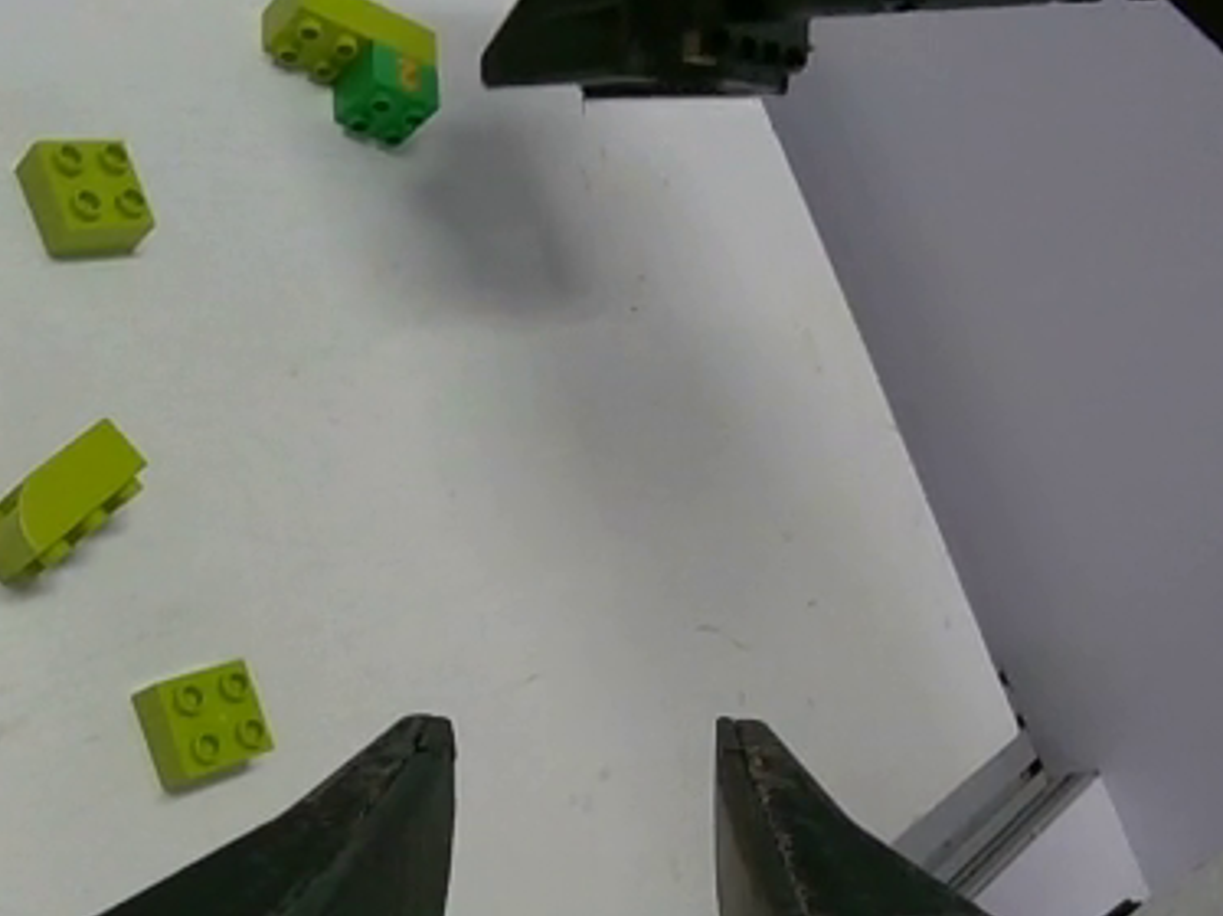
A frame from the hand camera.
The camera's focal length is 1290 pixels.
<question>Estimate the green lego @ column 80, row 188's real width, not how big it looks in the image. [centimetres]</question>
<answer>Maybe 3.7 cm.</answer>
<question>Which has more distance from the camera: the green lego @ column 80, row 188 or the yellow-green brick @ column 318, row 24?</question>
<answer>The yellow-green brick is further.</answer>
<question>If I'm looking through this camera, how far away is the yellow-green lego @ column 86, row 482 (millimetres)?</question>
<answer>Estimated at 382 mm.</answer>
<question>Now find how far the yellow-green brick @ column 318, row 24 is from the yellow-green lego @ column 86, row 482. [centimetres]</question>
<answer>The distance is about 22.7 cm.</answer>
